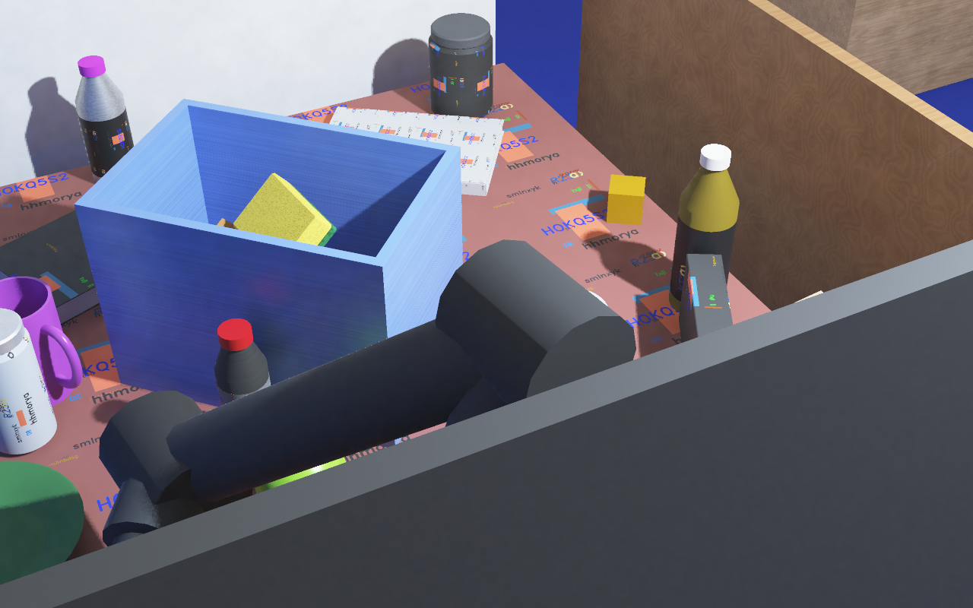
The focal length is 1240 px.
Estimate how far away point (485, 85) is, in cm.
162.4
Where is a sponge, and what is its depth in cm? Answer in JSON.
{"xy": [284, 214], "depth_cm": 115.0}
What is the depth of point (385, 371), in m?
0.81
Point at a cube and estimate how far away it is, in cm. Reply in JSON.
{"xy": [625, 199], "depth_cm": 144.6}
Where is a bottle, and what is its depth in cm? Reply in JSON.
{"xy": [102, 117], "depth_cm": 146.8}
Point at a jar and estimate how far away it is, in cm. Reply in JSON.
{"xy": [461, 65], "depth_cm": 158.9}
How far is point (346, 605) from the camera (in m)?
0.55
